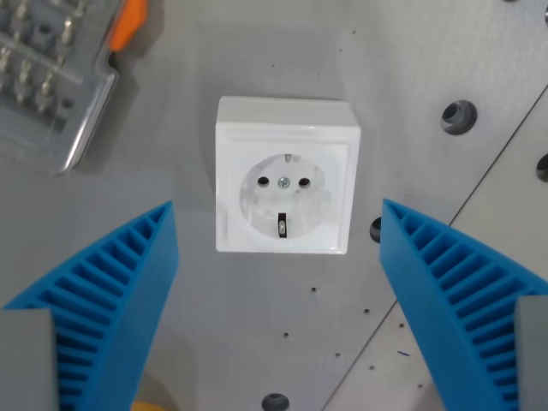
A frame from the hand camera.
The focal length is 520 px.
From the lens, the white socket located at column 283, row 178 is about 24 cm away.
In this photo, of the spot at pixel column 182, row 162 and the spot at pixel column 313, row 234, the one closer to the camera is the spot at pixel column 313, row 234.
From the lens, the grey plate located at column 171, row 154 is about 27 cm away.
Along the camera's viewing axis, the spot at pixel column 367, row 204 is 28 cm out.
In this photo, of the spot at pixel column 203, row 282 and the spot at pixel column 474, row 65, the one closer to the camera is the spot at pixel column 474, row 65.
